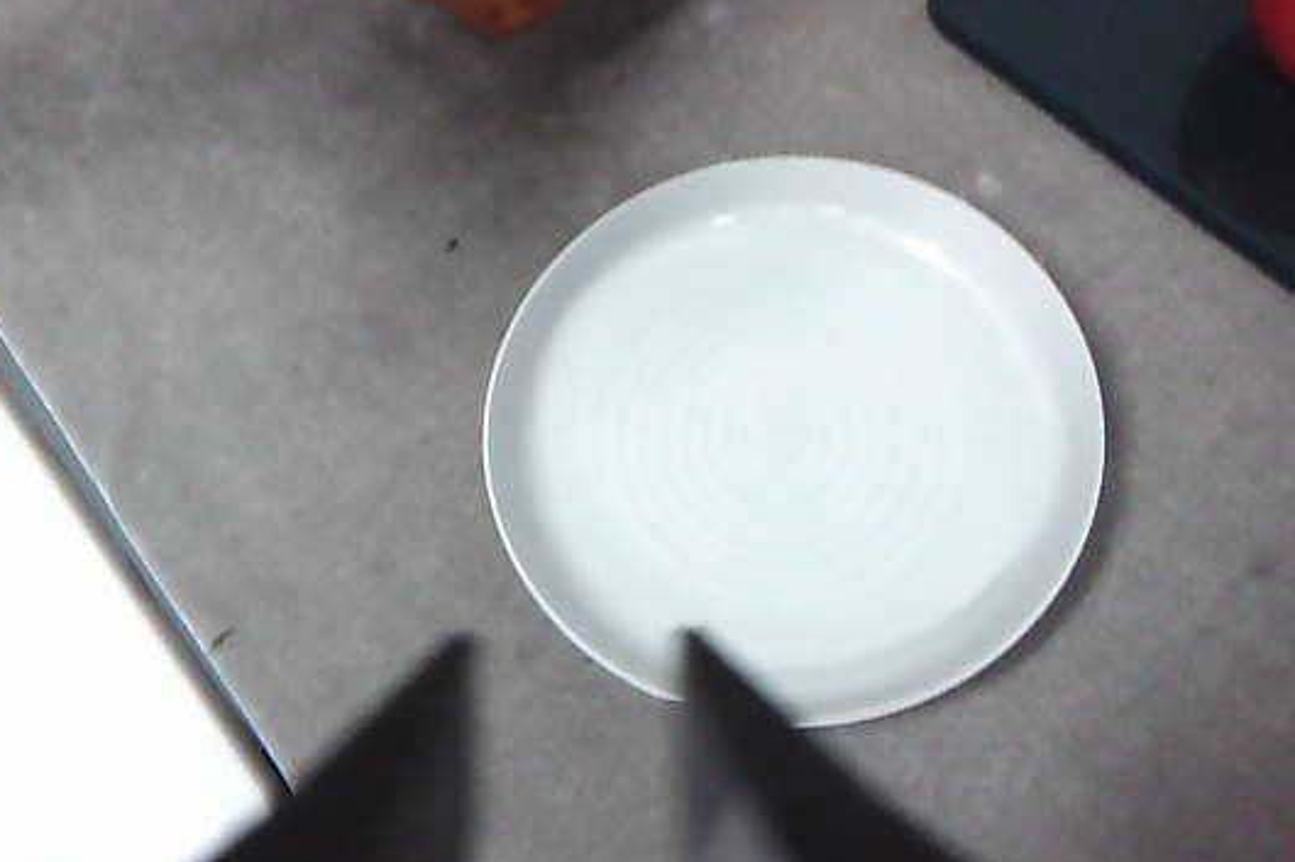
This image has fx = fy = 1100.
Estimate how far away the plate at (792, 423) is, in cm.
33.1
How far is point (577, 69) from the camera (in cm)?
42.9
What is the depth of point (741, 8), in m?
0.425
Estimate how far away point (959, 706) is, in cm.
31.3
